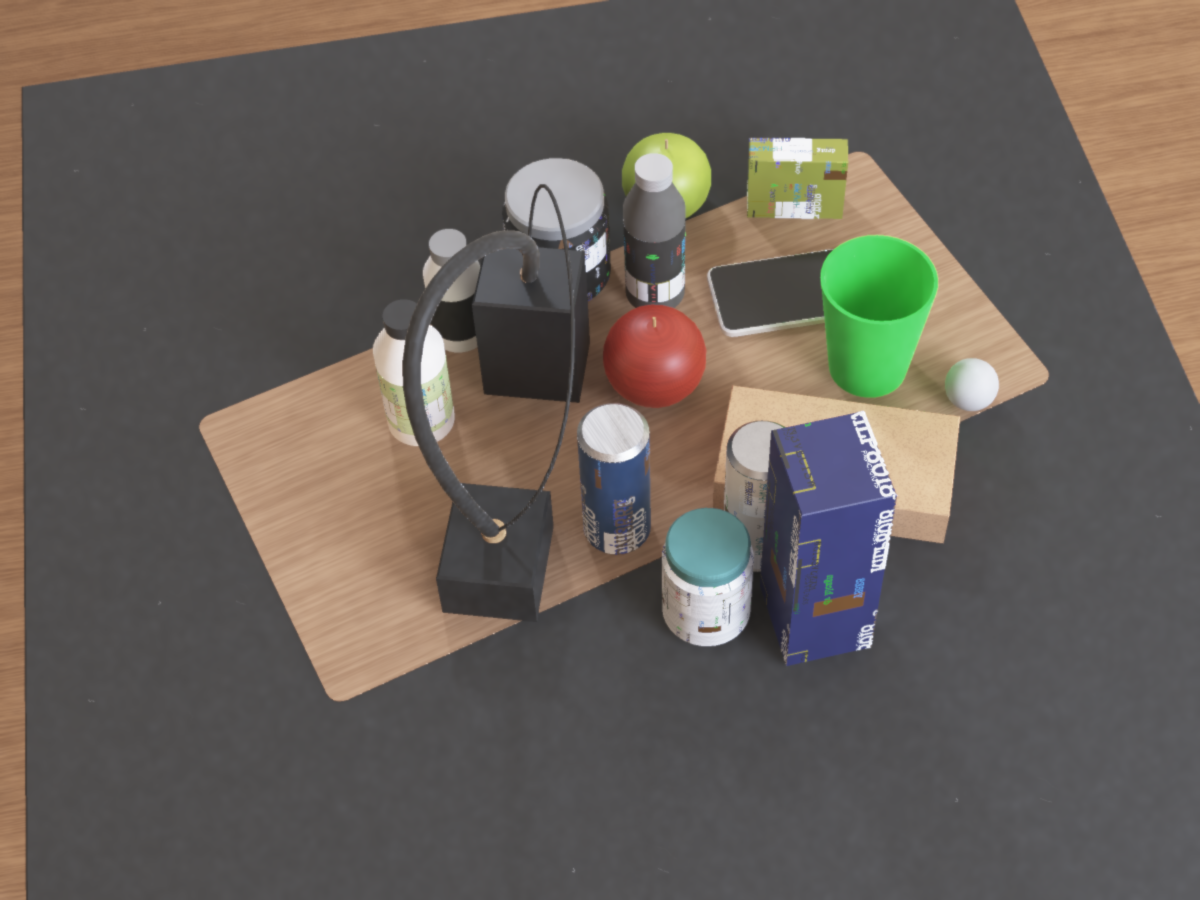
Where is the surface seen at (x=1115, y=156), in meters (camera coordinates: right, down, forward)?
(0.800, -0.455, 2.947)

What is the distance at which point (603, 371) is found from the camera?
5.203ft

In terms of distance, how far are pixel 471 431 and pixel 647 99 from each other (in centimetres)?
40.8

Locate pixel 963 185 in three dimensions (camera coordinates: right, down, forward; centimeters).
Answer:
(32.4, -23.6, 169.6)

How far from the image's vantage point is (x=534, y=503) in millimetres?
1447

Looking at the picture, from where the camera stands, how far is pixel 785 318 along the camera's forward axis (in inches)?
63.07

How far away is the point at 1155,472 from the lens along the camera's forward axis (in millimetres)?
1511

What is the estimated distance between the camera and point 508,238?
133.2 cm

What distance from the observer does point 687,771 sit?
1.374 meters

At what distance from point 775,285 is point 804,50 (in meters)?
0.301

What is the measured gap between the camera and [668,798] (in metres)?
1.362

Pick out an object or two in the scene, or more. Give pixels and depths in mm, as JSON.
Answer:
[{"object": "bottle", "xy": [431, 375], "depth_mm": 1482}]

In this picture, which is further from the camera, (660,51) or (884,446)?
(660,51)

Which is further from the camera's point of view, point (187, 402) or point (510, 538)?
point (187, 402)

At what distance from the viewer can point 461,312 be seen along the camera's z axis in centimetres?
156.0

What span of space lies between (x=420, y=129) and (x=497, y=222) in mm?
139

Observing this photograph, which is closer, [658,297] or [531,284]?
[531,284]

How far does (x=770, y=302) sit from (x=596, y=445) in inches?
11.93
